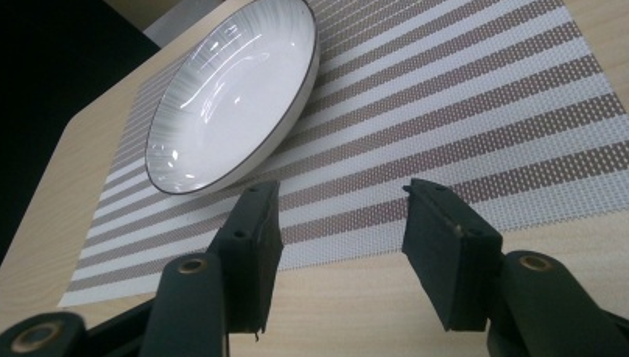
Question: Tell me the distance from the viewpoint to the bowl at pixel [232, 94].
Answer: 30.6cm

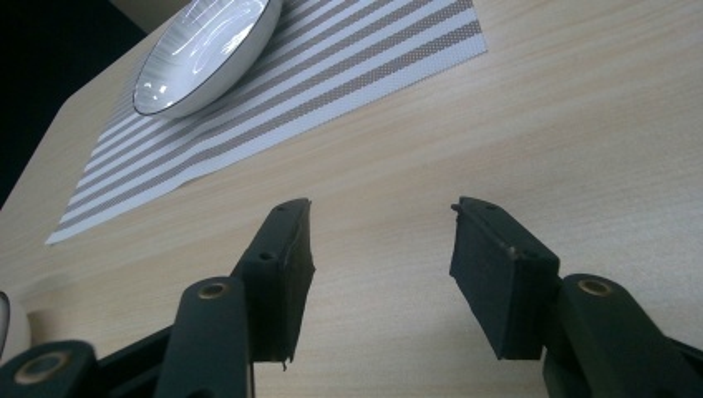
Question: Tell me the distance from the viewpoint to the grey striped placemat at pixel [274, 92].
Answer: 27.1cm

